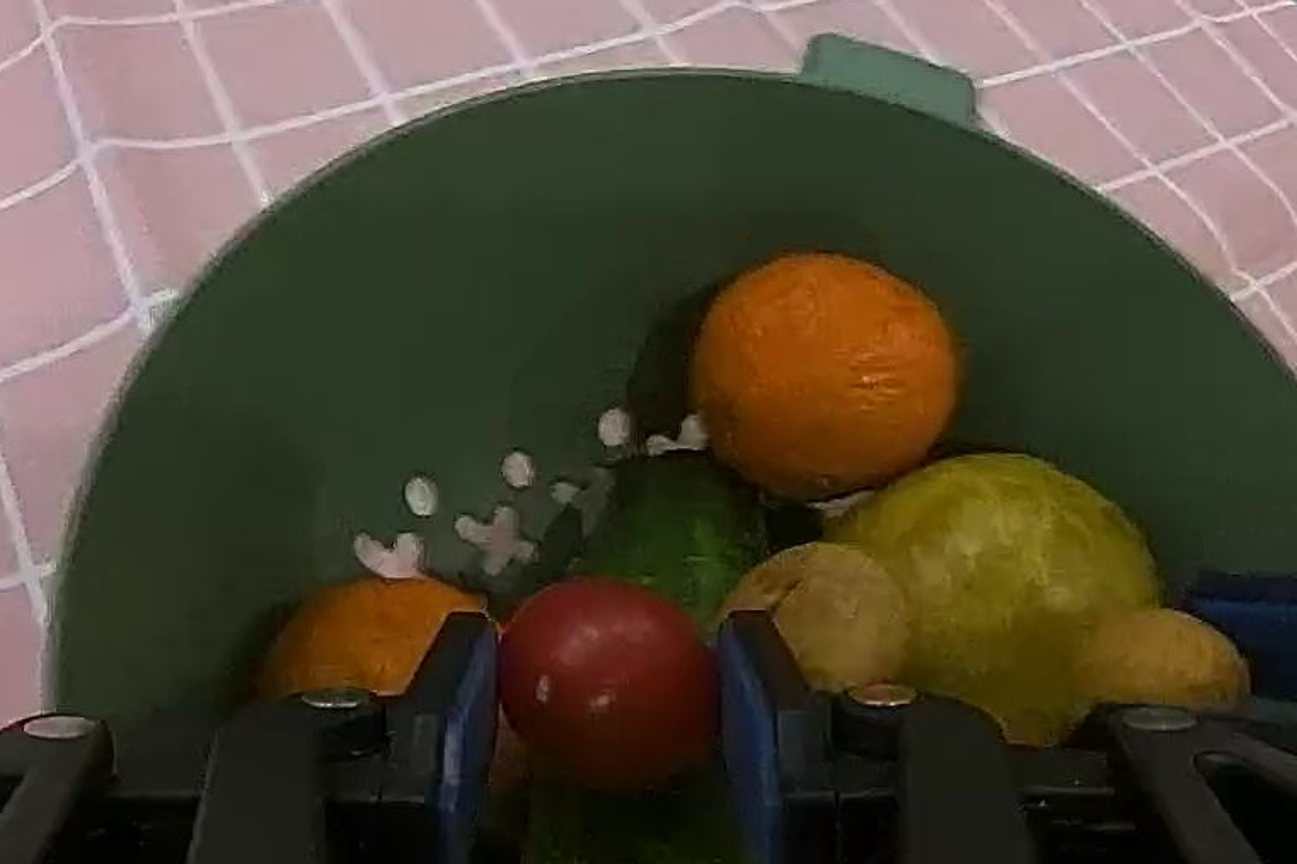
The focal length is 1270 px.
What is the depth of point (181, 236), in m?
0.264
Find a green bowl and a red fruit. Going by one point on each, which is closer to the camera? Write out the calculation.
Green bowl: pixel (447, 263), depth ~ 20.4 cm
Red fruit: pixel (609, 680), depth ~ 13.5 cm
Compare the depths: 13.5 < 20.4
Closer: red fruit
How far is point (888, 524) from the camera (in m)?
0.195
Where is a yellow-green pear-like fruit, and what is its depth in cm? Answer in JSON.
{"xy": [1009, 570], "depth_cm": 18.4}
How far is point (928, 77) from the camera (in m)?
0.217
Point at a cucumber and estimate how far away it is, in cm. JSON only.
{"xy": [677, 535], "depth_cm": 20.5}
